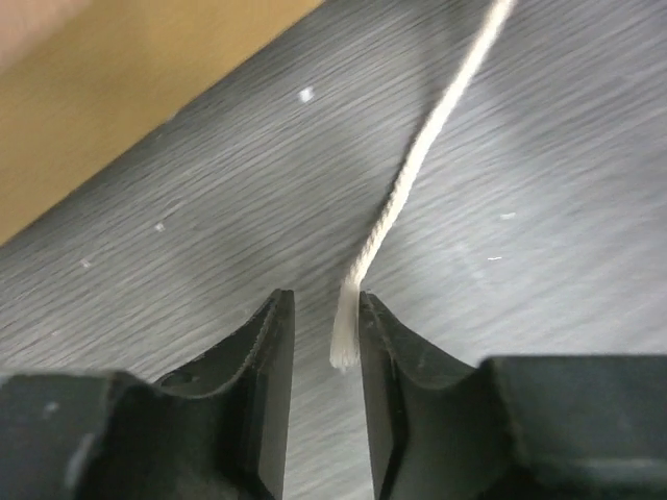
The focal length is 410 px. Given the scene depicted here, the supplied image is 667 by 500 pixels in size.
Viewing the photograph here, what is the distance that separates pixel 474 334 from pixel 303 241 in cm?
8.3

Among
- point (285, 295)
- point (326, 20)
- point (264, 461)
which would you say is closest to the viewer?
point (264, 461)

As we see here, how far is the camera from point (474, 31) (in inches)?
6.40

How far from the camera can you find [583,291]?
173mm

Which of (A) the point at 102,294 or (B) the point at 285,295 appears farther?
(A) the point at 102,294

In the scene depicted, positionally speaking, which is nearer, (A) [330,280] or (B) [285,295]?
(B) [285,295]

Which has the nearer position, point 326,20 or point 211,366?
point 211,366

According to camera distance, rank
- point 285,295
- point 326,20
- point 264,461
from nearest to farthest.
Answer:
point 264,461, point 285,295, point 326,20

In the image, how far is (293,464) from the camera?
0.582 feet

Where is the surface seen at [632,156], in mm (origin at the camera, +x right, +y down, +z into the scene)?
(124, -40, 168)

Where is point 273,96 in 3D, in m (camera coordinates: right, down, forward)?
(-0.024, -0.062, 0.164)

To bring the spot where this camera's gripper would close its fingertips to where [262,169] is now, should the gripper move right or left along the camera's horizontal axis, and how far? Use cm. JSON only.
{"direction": "left", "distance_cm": 2.6}

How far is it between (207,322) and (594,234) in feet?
0.547

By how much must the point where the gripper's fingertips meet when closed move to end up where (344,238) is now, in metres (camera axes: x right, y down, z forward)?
(0.007, -0.024, 0.020)

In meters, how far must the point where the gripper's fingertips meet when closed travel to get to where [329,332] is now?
0.028

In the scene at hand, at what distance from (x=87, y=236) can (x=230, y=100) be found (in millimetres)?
81

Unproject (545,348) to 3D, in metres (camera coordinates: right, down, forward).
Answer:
(0.091, 0.041, 0.175)

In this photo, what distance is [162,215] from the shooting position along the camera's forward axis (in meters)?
0.167

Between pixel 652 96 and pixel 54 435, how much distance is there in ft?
0.716

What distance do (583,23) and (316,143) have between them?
0.387ft

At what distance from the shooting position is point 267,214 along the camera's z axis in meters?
0.168

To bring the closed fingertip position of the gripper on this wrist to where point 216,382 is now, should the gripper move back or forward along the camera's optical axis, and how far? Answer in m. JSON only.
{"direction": "back", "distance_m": 0.080}

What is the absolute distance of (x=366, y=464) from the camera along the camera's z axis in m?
0.178

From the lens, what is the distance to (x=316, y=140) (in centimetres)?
16.5

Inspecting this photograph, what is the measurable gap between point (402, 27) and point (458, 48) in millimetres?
24

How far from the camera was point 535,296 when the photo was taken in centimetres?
17.3

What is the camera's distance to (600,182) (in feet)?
0.555
